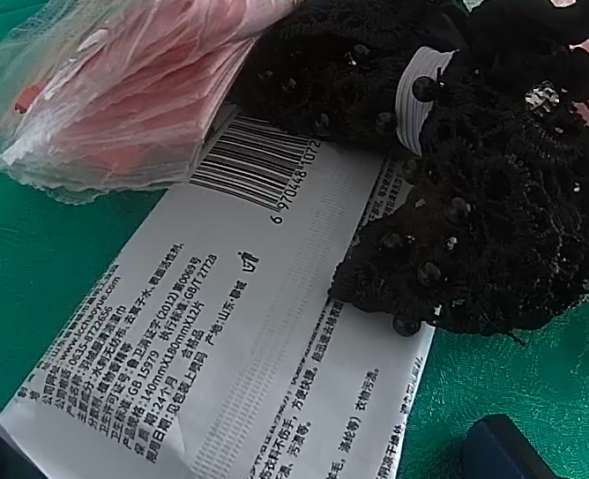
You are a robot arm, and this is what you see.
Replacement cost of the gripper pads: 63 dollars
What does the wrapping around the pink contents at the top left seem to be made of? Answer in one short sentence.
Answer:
It seems to be made of thin, clear plastic.
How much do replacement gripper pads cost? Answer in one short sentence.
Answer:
Replacement gripper pads cost 63 dollars.
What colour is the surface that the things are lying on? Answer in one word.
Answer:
Green
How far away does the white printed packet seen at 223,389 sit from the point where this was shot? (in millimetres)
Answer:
Approx. 98 mm
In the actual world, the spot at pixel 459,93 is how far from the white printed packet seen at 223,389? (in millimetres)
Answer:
Approx. 75 mm
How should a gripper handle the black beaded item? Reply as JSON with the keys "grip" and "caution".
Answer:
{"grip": "gently pinch a fold of the fabric", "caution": "avoid pulling on or snagging the beads"}
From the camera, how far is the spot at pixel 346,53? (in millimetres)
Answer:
Approx. 127 mm
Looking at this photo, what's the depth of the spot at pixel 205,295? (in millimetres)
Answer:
Approx. 109 mm
